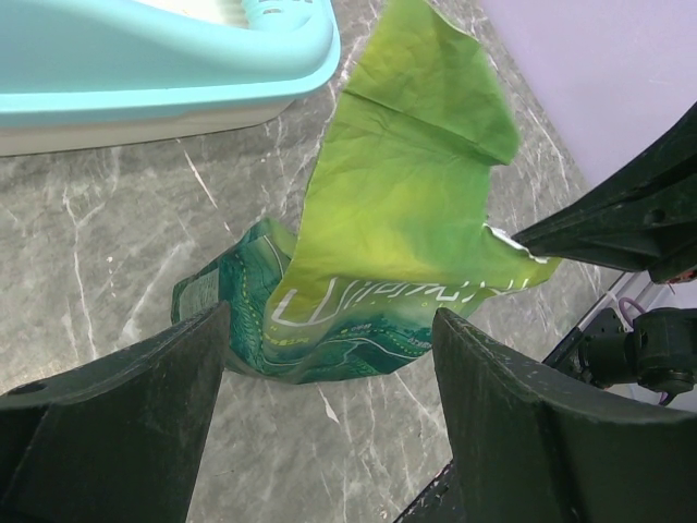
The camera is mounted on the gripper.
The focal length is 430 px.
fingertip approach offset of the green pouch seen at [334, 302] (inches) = 1.5
